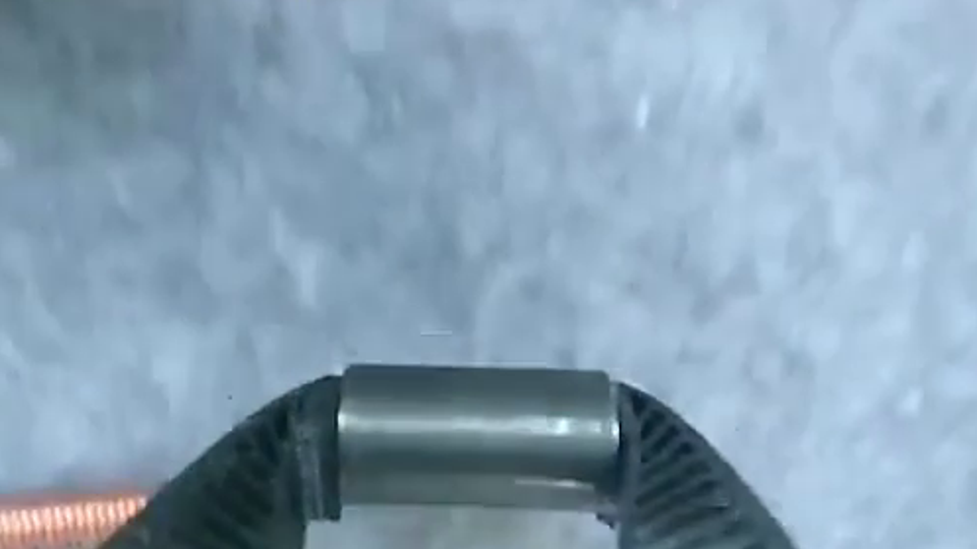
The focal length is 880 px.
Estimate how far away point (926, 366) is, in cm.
14.0
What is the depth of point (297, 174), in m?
0.14
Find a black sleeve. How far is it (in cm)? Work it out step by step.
Position in the image: (478, 439)
Edge pixels: (338, 434), (617, 439)
Size in pixels = sqrt((617 - 338)^2 + (439 - 434)^2) = 279 px
Actual size: about 3.5 cm
Depth = focal length * actual size / size in pixels = 880 * 3.5 / 279 = 11.0 cm
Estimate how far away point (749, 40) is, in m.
0.13
